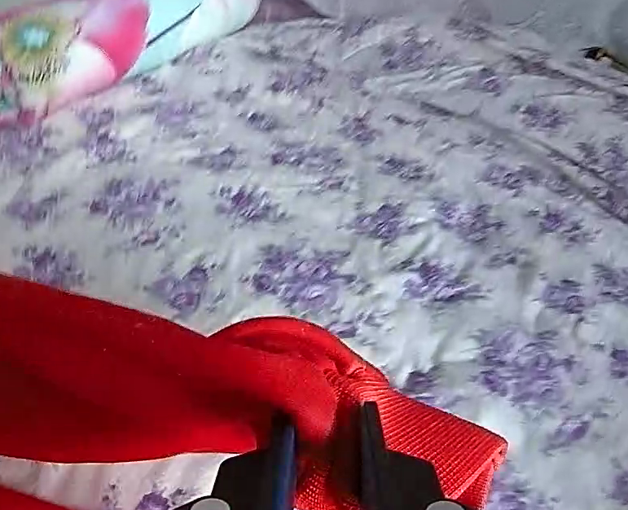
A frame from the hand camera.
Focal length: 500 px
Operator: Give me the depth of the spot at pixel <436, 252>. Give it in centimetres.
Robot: 37.3 cm
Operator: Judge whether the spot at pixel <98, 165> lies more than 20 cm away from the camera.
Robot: Yes
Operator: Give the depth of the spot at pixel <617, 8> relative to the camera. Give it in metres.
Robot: 0.454 m
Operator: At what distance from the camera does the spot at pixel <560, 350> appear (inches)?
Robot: 12.2 in
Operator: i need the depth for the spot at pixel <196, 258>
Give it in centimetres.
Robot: 34.3 cm
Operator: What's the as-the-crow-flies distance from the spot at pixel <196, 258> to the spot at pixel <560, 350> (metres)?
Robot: 0.260 m
